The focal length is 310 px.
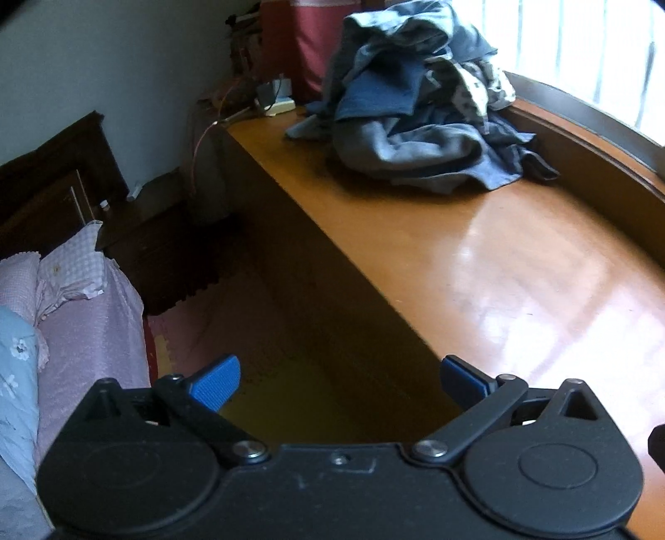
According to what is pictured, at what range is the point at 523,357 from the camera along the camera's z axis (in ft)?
0.67

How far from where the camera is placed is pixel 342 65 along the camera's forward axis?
452 millimetres

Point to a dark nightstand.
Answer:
(154, 250)

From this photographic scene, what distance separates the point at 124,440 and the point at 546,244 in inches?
14.53

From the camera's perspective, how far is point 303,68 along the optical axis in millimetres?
712

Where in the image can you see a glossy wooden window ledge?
[519, 266]

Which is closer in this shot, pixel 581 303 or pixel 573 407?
pixel 573 407

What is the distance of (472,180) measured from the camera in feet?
1.23

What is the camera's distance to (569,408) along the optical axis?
8.0 centimetres

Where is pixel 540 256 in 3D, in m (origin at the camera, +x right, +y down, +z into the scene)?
(0.206, -0.026, 0.273)

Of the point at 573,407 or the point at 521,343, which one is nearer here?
the point at 573,407

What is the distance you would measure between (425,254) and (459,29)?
41.3 centimetres

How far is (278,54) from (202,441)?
38.75 inches

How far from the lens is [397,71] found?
0.37 meters

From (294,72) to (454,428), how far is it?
948 mm

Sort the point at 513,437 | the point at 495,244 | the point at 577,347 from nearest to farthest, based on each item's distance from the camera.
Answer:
the point at 513,437, the point at 577,347, the point at 495,244

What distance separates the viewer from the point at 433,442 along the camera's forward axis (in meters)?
0.07

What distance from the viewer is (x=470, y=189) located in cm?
36.2

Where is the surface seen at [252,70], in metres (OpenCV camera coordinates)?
(-0.304, -0.718, 0.840)
